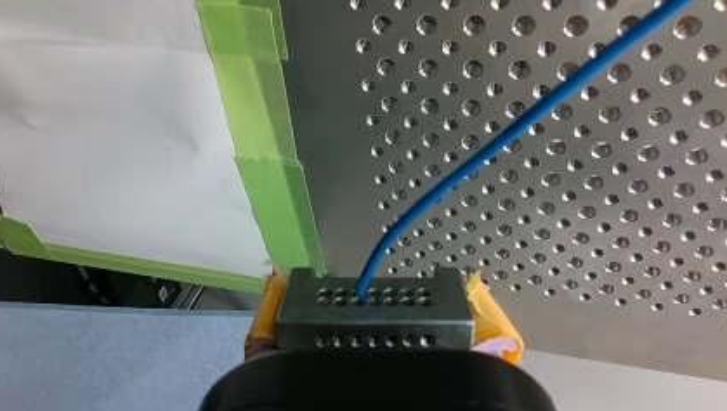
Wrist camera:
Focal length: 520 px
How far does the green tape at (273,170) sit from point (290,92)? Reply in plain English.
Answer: ~6.1 cm
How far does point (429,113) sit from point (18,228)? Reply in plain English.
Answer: ~40.8 cm
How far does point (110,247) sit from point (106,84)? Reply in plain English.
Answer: ~18.3 cm
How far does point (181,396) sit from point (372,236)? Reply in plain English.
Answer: ~27.6 cm
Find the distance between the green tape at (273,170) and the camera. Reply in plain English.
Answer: I'd estimate 32.1 cm.
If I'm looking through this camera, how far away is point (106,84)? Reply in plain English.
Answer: Maybe 31.6 cm.
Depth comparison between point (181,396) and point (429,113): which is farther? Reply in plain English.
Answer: Point (181,396) is deeper.
